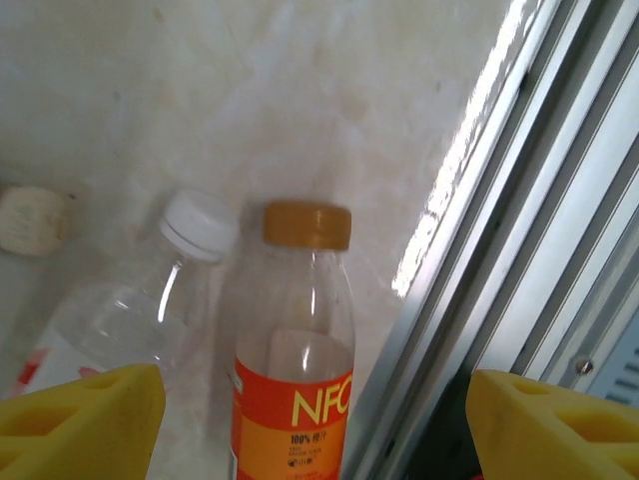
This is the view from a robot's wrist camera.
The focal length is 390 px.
If you read the photo like a line of English text, does the bottle at <141, 312> come before or after the middle?
[A] before
[B] after
A

If the bottle at <141, 312> and the cap at <298, 224> swapped places, on which side of the cap at <298, 224> would the bottle at <141, 312> then be in the image, left or right?
[A] left
[B] right
B

